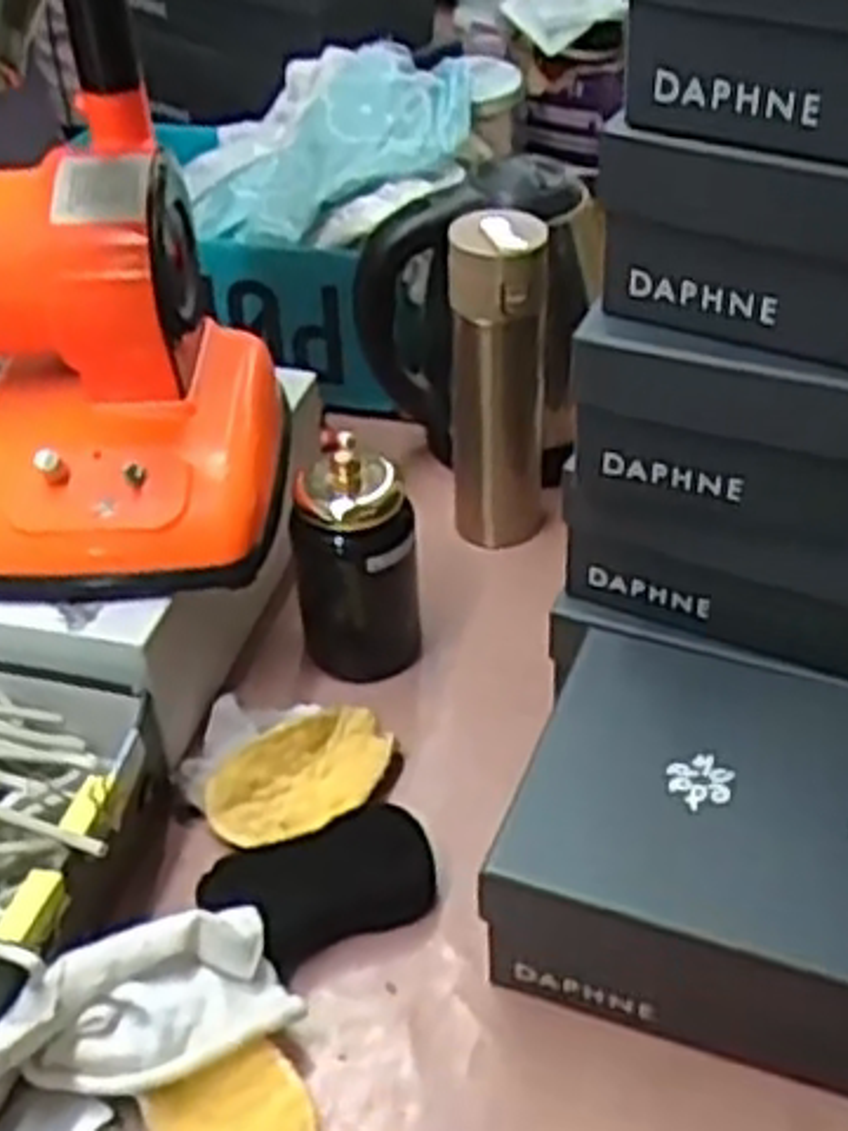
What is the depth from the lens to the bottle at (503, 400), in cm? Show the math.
Edges: (497, 209), (497, 549)
True span across the line of sight: about 23.5 cm
Apparent span = 549 - 209 = 340 px
Focal length: about 1340 px
Distance from the camera = focal length * true span / apparent span = 1340 * 23.5 / 340 = 92.6 cm
